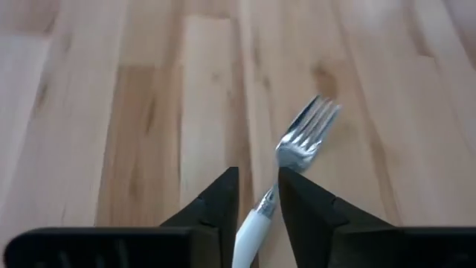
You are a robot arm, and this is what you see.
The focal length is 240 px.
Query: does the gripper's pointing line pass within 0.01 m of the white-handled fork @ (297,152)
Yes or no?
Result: no
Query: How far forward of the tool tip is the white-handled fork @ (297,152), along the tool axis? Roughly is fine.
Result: about 0.05 m
